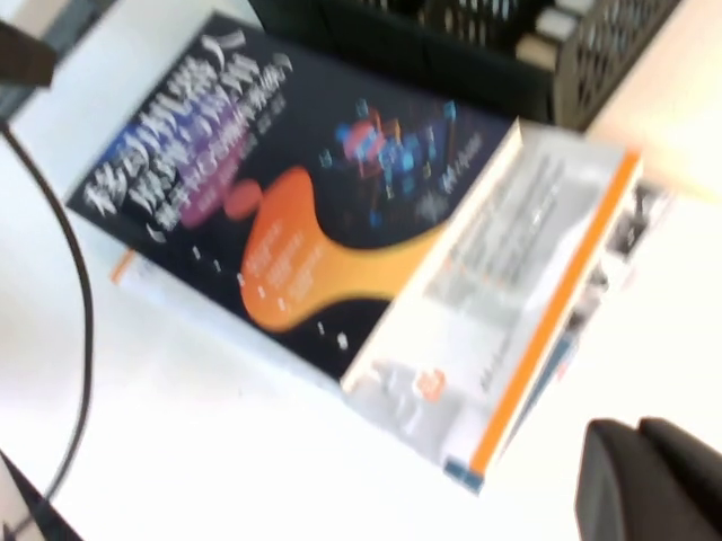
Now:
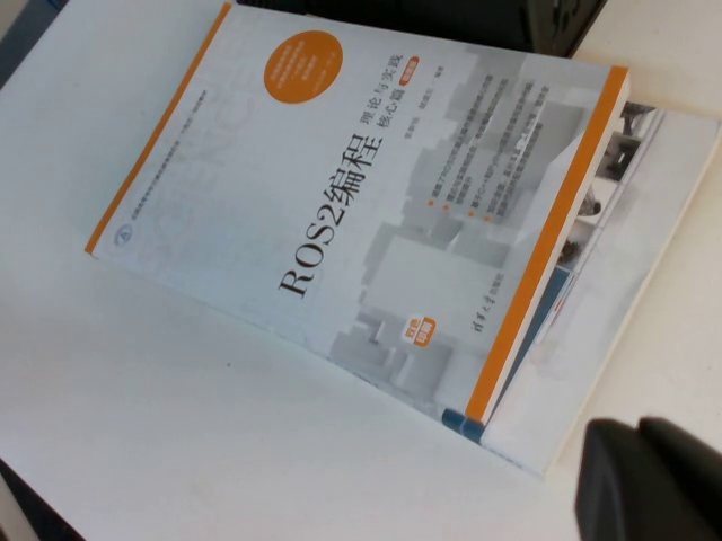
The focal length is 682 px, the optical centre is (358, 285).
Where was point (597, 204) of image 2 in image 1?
[604, 279]
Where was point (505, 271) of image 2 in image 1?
[514, 334]
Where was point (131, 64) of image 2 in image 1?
hidden
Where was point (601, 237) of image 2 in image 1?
[604, 310]
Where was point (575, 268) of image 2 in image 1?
[578, 338]
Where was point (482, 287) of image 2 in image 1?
[491, 349]
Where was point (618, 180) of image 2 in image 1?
[625, 257]
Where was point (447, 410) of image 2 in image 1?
[450, 462]
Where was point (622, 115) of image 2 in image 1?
[633, 196]
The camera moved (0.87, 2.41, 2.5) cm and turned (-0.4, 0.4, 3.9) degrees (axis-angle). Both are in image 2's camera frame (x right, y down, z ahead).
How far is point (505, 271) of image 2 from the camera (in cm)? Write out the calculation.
Match in image 1: (514, 334)
Lens distortion: small
Corrected for the turn = (514, 334) rotated by (0.4, -0.4, -3.9) degrees = (512, 319)
Parallax in y = 319 − 271 = 48 px
Pixels from centre = 319 − 285 = 34 px
Depth = (focal length × move down − pixels from centre × move ahead) ÷ parallax = (682 × 2.41 − 34 × 2.5) ÷ 48 = (1643.62 − 85) ÷ 48 = 1558.62 ÷ 48 = 32.5 cm
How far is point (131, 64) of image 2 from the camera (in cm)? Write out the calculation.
Match in image 1: hidden, so can't triangulate
Estimated depth ≈ 52.5 cm
